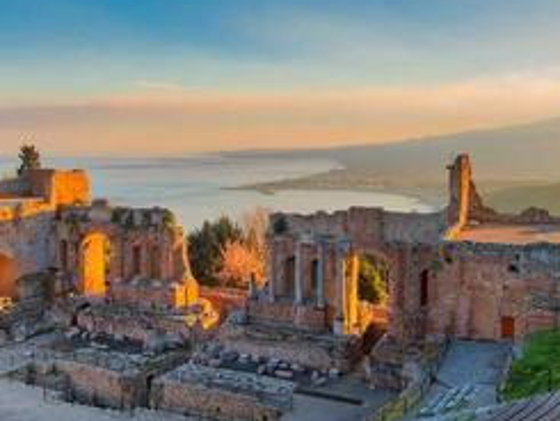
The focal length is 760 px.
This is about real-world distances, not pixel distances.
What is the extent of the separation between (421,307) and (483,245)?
3.16 metres

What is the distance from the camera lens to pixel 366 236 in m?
28.6

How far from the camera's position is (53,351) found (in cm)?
2905

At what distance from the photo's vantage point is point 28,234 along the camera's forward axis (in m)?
36.2

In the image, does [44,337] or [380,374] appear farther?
[44,337]

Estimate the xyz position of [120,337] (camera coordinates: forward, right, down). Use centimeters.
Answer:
(3199, -681, 543)

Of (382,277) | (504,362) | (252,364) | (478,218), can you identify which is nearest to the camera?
(504,362)

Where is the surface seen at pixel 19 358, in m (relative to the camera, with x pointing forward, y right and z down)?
(29.44, -10.21, 5.80)

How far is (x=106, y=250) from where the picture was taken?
42266mm

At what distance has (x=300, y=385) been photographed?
25.7m

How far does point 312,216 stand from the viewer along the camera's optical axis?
30.2 m

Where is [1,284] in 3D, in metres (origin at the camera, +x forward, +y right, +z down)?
(36.75, -13.58, 3.66)

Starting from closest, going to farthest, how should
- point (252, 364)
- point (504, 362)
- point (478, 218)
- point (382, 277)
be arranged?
point (504, 362), point (252, 364), point (478, 218), point (382, 277)

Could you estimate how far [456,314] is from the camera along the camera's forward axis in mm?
26419

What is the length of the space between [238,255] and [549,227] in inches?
979

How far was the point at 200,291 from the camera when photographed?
3763 centimetres

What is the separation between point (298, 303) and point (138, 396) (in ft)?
22.7

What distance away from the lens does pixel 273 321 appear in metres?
29.5

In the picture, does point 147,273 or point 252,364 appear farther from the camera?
point 147,273

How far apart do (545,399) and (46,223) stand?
1075 inches

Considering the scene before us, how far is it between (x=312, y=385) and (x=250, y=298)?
5.55 meters

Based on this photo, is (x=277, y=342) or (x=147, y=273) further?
(x=147, y=273)

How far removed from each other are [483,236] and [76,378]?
52.5ft
